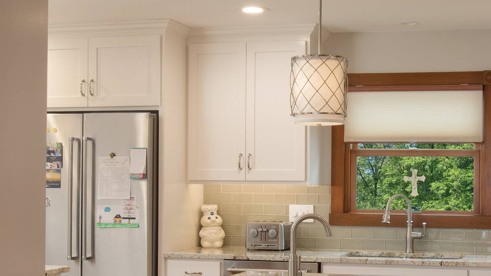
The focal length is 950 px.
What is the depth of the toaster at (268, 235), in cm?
649.2
